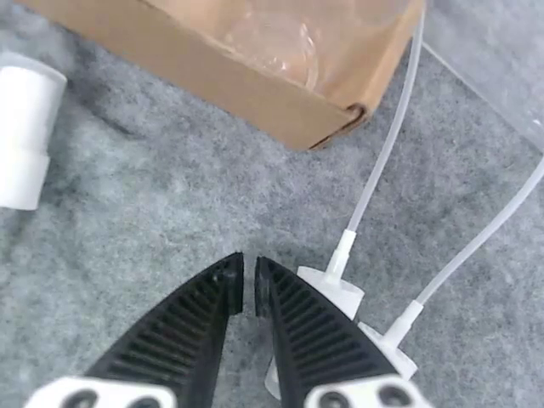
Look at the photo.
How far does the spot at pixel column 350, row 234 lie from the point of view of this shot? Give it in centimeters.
13.9 cm.

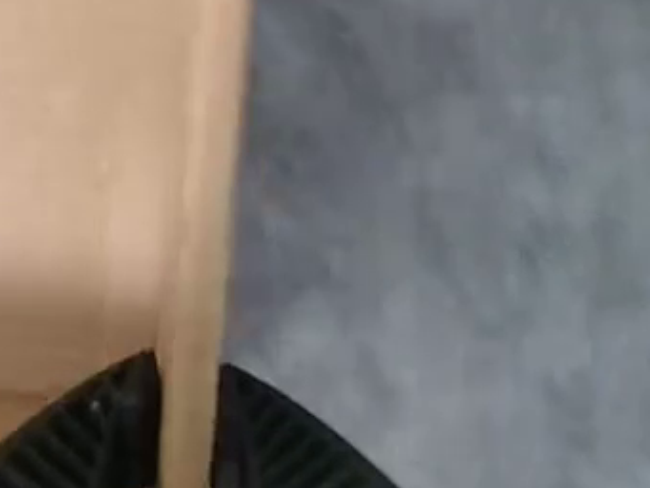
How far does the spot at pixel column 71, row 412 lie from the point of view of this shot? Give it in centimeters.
11.2 cm.

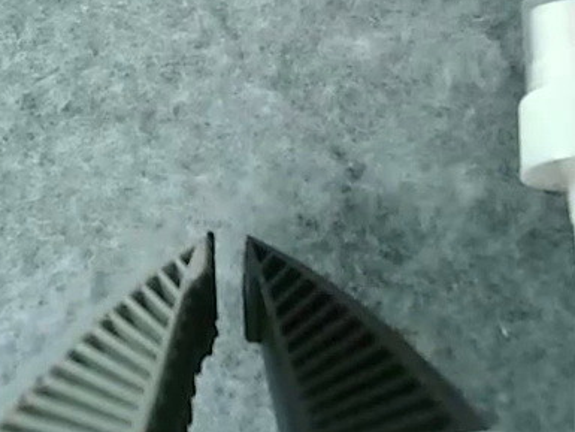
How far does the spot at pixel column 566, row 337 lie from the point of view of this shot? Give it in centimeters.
13.2 cm.

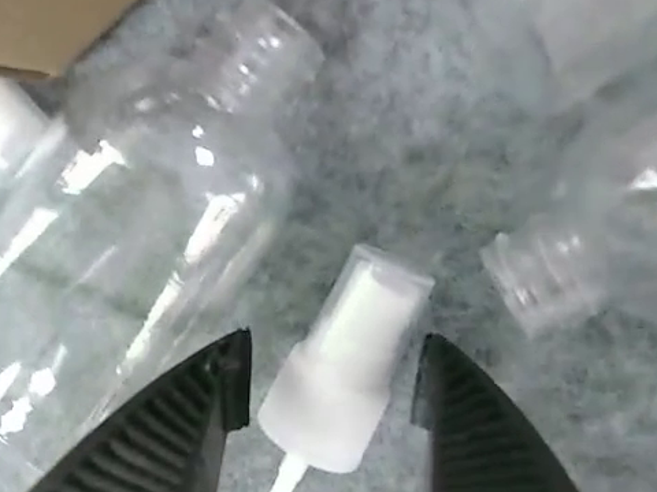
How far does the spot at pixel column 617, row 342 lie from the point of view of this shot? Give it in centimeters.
13.0 cm.

